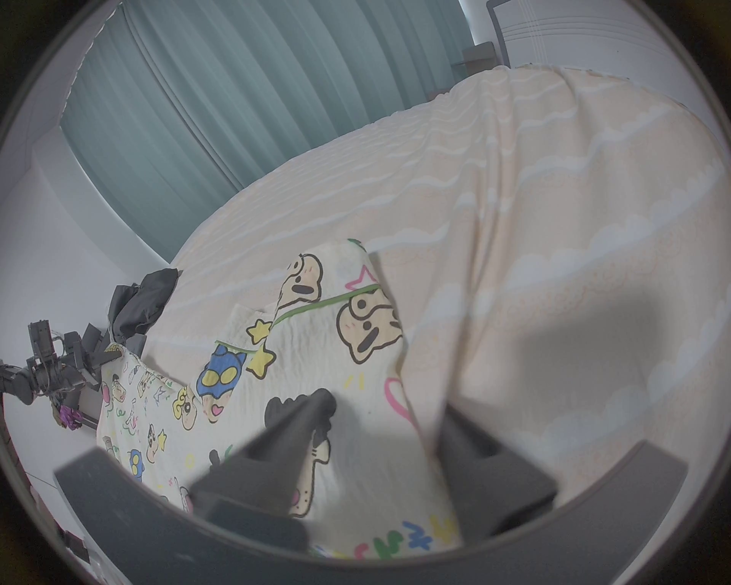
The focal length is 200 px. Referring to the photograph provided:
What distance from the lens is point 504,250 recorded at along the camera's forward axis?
0.300 ft

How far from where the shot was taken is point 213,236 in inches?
20.89

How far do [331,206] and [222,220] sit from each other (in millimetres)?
661

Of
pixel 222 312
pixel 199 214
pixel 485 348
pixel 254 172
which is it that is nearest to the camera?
pixel 485 348

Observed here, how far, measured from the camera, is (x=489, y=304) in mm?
79

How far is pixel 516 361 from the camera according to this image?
68mm

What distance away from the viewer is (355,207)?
20.7 cm

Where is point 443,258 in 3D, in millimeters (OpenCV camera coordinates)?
(46, -20, 110)

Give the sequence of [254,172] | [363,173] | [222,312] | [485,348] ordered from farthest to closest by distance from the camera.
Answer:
[254,172] → [363,173] → [222,312] → [485,348]

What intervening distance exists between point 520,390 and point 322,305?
4.09 inches

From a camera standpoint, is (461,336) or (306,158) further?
(306,158)

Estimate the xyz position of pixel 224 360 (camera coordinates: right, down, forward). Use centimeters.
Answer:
(-9.6, 4.7, 11.3)

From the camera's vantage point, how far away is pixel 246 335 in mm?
131

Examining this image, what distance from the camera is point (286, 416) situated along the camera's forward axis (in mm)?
68

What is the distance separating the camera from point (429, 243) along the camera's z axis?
12.6 cm

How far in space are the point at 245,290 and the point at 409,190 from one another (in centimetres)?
20.3

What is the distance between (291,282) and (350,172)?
0.263 metres

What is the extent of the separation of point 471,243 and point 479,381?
0.074 meters

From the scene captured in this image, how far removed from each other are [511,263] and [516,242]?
1.7 cm

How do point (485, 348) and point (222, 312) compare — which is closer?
point (485, 348)

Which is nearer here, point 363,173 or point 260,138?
point 363,173

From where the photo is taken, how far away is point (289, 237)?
0.757 feet

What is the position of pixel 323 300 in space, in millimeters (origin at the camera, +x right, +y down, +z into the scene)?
(-23, 4, 110)
